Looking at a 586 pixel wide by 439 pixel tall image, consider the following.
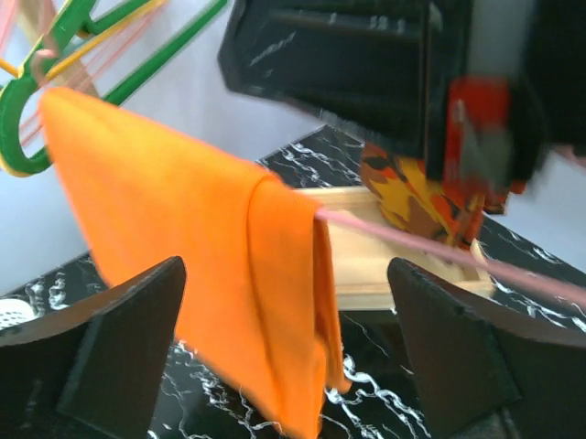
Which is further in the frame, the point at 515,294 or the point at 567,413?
the point at 515,294

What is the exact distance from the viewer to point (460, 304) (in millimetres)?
94

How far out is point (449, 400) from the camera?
0.10 metres

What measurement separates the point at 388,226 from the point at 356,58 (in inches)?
23.85

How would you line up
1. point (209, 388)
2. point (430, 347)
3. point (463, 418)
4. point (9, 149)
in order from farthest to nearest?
point (209, 388) → point (9, 149) → point (430, 347) → point (463, 418)

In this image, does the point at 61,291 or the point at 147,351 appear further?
the point at 61,291

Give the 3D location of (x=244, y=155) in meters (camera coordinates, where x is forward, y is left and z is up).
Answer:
(0.839, 0.118, 0.157)

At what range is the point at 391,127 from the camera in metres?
0.08

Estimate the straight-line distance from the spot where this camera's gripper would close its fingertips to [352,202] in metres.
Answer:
0.57

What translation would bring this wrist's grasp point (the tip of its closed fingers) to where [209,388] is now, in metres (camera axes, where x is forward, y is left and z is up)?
(0.363, 0.121, -0.220)

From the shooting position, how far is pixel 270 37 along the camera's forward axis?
3.62 inches

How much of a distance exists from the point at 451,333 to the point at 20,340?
9.9cm

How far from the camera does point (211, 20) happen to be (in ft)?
1.58

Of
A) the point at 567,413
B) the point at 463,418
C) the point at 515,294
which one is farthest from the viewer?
the point at 515,294

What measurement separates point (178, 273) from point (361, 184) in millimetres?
669

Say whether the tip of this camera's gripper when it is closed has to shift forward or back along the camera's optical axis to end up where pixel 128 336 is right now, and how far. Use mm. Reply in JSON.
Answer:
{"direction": "back", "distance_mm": 51}

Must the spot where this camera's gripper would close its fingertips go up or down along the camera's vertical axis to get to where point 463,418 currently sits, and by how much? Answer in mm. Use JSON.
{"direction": "down", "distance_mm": 31}

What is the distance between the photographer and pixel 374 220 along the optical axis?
0.68 meters

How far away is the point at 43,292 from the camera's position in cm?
66.4

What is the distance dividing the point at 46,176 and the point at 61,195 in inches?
1.79

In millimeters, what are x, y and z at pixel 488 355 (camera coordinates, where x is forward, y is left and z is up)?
(79, -43, -30)

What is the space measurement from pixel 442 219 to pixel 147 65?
394 mm

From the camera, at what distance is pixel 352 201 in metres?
0.70

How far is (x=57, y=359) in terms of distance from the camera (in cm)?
6.8

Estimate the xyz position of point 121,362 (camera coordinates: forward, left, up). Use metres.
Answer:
(0.094, 0.046, -0.037)

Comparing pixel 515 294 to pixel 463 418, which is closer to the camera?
pixel 463 418

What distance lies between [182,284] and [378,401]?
1.389 feet
